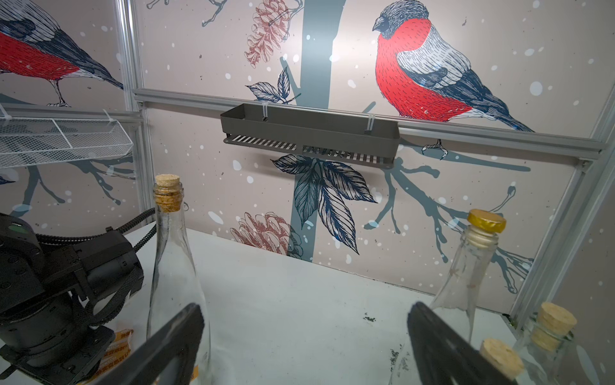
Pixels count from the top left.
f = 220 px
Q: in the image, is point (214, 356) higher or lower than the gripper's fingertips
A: Lower
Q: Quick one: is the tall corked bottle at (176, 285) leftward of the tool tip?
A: Yes
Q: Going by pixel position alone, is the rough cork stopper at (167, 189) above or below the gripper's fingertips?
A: Above
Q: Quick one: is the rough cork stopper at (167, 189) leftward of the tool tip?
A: Yes
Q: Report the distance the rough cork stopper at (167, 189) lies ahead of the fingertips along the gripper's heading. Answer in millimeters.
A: 140 mm
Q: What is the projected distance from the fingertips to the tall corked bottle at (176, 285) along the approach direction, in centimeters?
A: 11.7 cm
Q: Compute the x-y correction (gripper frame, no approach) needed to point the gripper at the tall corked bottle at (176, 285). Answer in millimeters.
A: 155 mm left, 120 mm down
